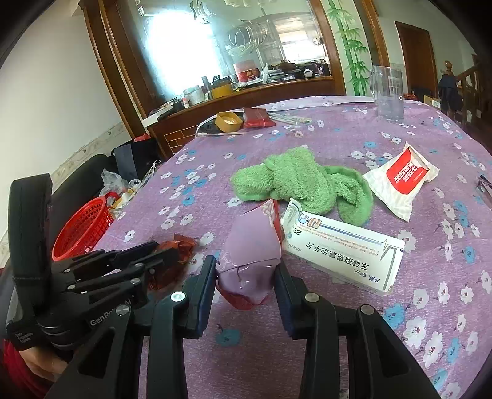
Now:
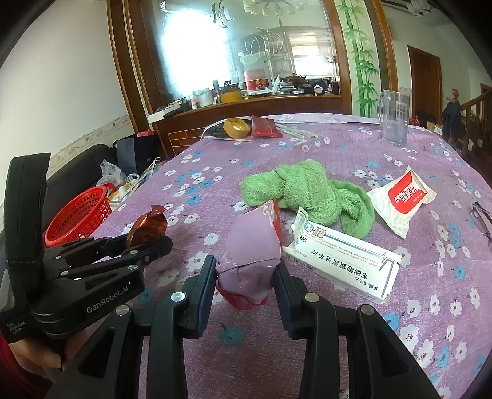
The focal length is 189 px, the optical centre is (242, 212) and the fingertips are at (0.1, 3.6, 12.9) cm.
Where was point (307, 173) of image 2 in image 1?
[294, 161]
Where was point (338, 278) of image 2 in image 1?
[336, 271]
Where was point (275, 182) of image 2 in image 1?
[264, 174]
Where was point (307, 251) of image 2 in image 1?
[301, 244]
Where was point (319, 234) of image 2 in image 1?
[314, 225]
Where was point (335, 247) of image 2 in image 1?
[332, 238]
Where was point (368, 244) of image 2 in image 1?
[368, 231]
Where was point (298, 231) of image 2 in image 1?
[290, 223]
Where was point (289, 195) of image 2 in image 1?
[279, 187]
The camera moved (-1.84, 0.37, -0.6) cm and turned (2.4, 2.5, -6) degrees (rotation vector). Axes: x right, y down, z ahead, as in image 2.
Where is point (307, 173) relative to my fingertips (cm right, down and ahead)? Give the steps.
Match in image 1: (294, 161)
Lens distortion: small
Without the rotation = (294, 161) rotated by (-2.4, -2.5, 6) degrees = (289, 175)
Disparity in x = 289 − 307 = -18 px
Pixels from centre = 289 − 242 = 47 px
Depth = (focal length × move right − pixels from centre × move ahead) / disparity = (189 × (-1.84) − 47 × (-0.6)) / (-18) = (-347.76 − (-28.2)) / (-18) = -319.56 / (-18) = 17.8 cm
Right of the camera ≈ 6.4 cm
Down from the camera ≈ -3.9 cm
From the fingertips = (right, down, depth) − fingertips = (6.4, -3.9, 17.8) − (0.1, 3.6, 12.9) = (6.3, -7.5, 4.9) cm
Would closing now pinch that exact spot? no
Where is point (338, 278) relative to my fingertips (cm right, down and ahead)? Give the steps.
Match in image 1: (336, 271)
Lens distortion: too large to triangulate
Depth ≈ 13.5 cm
Right of the camera ≈ 7.9 cm
Down from the camera ≈ 5.5 cm
From the fingertips = (right, down, depth) − fingertips = (7.9, 5.5, 13.5) − (0.1, 3.6, 12.9) = (7.8, 1.9, 0.6) cm
Would closing now pinch that exact spot? no
